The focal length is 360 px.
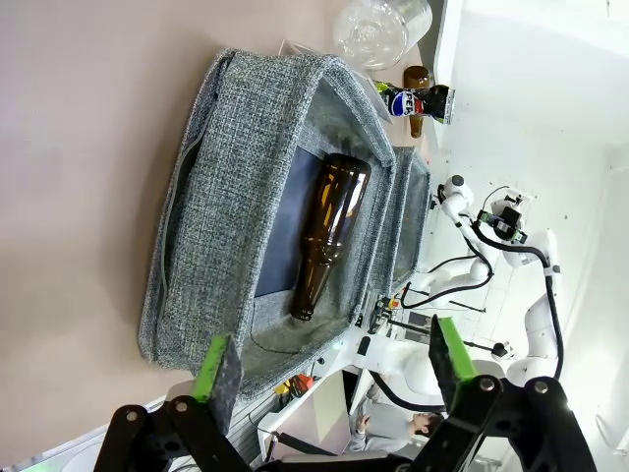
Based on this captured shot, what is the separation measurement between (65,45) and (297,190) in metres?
0.269

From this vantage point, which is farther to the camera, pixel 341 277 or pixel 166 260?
pixel 341 277

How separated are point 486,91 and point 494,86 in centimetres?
17.2

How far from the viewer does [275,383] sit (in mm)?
252

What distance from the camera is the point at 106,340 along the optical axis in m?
0.184

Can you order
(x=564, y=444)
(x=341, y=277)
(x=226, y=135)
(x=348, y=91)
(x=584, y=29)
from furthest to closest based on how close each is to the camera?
(x=584, y=29) → (x=341, y=277) → (x=348, y=91) → (x=226, y=135) → (x=564, y=444)

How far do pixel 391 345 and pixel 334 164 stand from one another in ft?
2.391

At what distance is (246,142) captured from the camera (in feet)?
0.590

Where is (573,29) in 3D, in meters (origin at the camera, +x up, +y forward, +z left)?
(1.143, 1.297, -1.394)

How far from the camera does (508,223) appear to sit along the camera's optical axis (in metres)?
0.894

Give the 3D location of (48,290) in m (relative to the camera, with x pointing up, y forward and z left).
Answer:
(-0.024, 0.141, 0.132)

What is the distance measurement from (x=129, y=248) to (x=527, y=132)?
380.5 centimetres

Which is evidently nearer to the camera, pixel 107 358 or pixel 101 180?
pixel 101 180

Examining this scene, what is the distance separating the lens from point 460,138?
11.017ft

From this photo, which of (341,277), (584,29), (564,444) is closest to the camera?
(564,444)

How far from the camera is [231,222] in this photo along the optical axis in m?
0.183

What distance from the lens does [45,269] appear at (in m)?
0.138

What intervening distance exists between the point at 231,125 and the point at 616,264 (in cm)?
370.5

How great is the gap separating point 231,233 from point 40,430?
0.166m

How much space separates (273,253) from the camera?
35.2cm

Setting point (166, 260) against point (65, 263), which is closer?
point (65, 263)

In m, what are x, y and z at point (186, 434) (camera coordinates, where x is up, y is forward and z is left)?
(-0.053, 0.084, 0.035)

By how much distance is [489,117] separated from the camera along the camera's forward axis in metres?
3.174
